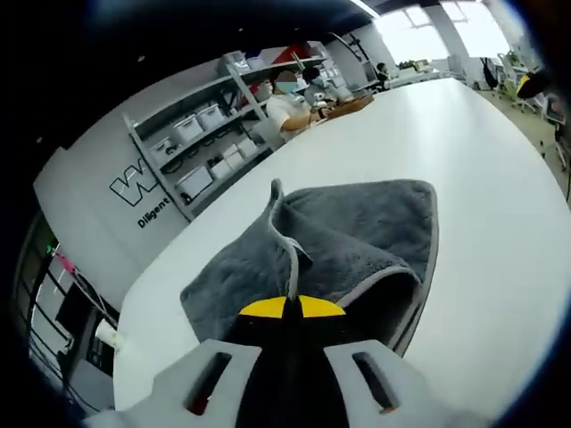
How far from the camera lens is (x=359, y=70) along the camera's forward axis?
419.2cm

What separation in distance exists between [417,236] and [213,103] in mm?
3172

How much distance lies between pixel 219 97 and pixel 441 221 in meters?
3.264

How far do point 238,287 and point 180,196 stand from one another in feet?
7.505

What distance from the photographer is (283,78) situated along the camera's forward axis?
1.315m

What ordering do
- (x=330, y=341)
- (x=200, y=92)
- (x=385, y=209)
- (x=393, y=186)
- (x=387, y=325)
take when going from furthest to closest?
(x=200, y=92) → (x=393, y=186) → (x=385, y=209) → (x=387, y=325) → (x=330, y=341)

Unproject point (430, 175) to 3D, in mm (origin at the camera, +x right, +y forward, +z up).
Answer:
(230, 238, 62)

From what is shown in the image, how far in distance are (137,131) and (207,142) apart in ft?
3.700

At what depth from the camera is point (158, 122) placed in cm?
174.6

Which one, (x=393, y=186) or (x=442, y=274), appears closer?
(x=442, y=274)

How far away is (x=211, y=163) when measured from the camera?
253.0 cm

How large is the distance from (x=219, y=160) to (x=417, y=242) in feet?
9.292

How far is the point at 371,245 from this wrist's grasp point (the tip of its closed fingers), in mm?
126

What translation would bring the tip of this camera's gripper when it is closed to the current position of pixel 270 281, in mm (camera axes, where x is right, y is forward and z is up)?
(-21, 108, -36)

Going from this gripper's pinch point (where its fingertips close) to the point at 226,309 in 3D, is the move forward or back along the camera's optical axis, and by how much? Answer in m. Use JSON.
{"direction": "forward", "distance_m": 0.101}

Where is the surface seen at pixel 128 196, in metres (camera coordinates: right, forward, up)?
(-2.040, 1.761, 0.219)

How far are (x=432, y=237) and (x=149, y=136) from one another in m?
2.826

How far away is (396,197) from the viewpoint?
0.790 ft

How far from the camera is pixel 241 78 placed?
2.058m

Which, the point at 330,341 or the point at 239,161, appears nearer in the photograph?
the point at 330,341

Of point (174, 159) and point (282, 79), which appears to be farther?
point (174, 159)

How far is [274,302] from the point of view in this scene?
0.328 feet

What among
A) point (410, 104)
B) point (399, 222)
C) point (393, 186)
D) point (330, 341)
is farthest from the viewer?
point (410, 104)

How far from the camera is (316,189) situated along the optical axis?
39.6cm

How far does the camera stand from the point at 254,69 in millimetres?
2209

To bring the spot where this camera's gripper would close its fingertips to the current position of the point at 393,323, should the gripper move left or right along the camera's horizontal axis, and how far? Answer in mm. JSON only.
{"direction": "right", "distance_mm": 90}

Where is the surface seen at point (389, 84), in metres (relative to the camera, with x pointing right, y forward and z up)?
(1.624, 2.191, 2.090)
